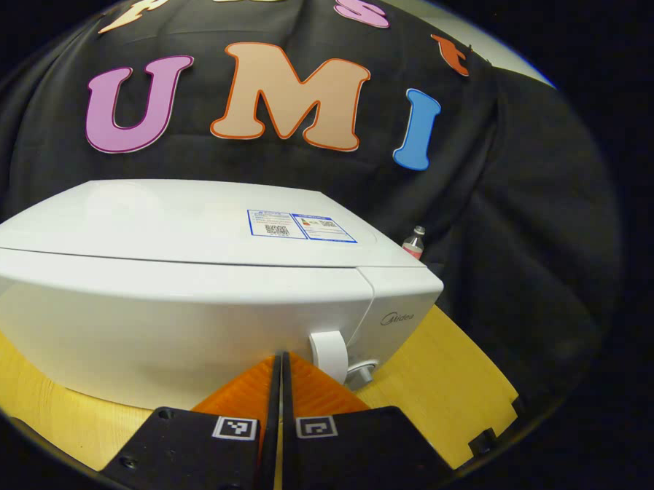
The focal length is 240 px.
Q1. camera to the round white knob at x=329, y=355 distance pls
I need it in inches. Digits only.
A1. 5

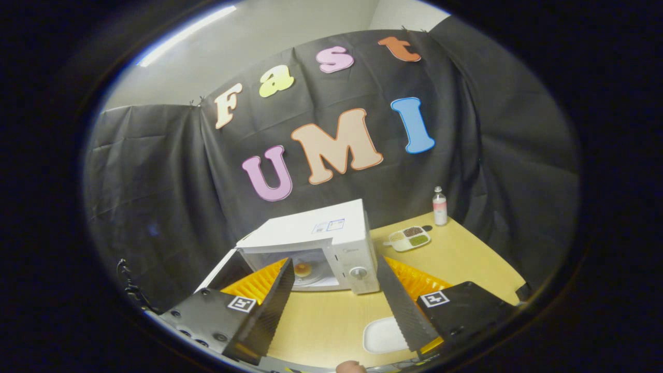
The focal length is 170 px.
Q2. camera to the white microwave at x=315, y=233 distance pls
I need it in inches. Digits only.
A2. 17

